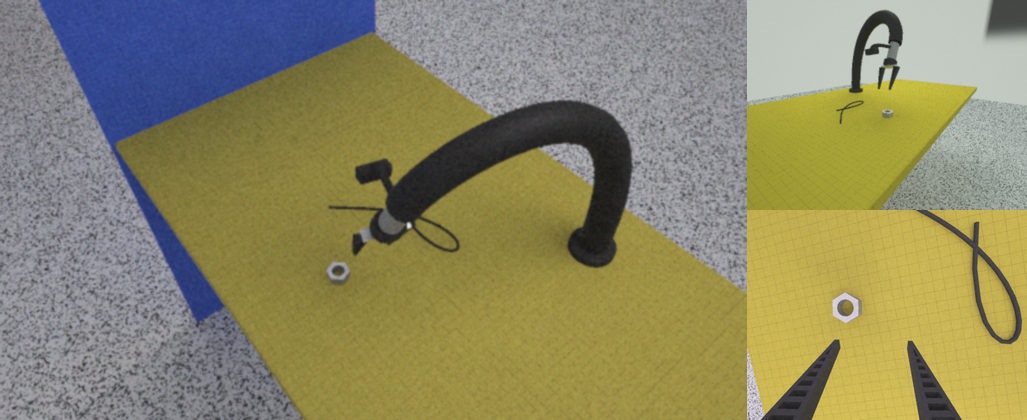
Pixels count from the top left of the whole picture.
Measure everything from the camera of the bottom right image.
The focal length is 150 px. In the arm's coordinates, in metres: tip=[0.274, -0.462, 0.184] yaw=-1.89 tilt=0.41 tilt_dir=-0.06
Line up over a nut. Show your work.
Nut: at (840, 309)
Spot straight below the gripper: (885, 327)
Error right in the picture ~ -0.069 m
Error up in the picture ~ 0.026 m
Picture right, in the arm's axes = (cos(yaw), sin(yaw)) = (cos(-1.89), sin(-1.89)) = (-0.314, -0.949)
Picture up, in the arm's axes = (-sin(yaw), cos(yaw)) = (0.949, -0.314)
Move = error right * picture right + error up * picture up = -0.069 * (-0.314, -0.949) + 0.026 * (0.949, -0.314) = (0.046, 0.057) m
Target = tip + move = (0.274, -0.462) + (0.046, 0.057) = (0.320, -0.405) m
Length of the move = sqrt(0.046**2 + 0.057**2) = 0.073 m
Lined up before moving (within 0.02 m)? 0.073 >= 0.02, so no
